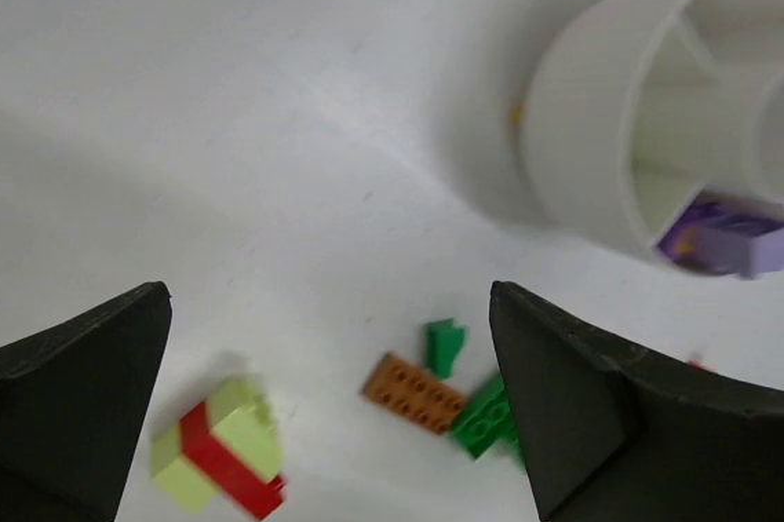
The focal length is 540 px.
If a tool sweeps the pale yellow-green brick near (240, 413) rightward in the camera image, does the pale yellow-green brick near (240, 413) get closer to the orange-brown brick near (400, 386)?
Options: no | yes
yes
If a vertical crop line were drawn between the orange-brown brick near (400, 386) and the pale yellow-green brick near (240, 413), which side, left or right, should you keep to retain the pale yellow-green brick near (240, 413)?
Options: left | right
left
